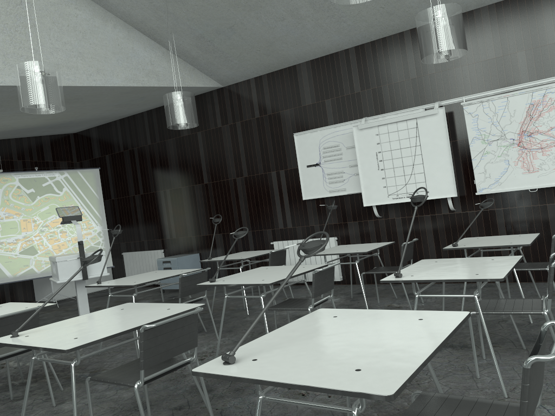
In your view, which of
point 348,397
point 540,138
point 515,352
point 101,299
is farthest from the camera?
point 101,299

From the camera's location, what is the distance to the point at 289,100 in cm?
716

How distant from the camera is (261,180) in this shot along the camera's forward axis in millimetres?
7488

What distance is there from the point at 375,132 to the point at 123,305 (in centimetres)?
416

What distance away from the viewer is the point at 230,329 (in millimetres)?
4927

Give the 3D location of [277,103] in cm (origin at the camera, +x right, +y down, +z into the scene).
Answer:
(0, -159, 727)

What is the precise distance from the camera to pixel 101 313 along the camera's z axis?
2.91 meters

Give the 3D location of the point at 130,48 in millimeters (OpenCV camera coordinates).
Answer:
(-1921, -2092, 6299)

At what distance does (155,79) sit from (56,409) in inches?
180

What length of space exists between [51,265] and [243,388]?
11.0 ft

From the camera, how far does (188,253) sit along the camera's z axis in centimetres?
845

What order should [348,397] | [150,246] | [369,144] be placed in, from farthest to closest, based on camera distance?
1. [150,246]
2. [369,144]
3. [348,397]

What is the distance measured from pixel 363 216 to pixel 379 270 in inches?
62.9

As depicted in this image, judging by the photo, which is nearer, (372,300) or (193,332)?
(193,332)

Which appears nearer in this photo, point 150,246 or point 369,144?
point 369,144

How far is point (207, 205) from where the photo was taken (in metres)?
8.13

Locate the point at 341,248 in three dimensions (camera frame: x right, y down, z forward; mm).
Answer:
(717, 455, 5414)

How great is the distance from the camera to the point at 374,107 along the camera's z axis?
6.44m

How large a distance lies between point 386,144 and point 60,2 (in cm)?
422

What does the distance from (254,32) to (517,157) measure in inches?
142

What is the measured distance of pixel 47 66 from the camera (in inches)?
159

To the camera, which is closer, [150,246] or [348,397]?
[348,397]

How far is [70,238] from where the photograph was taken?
8.25m
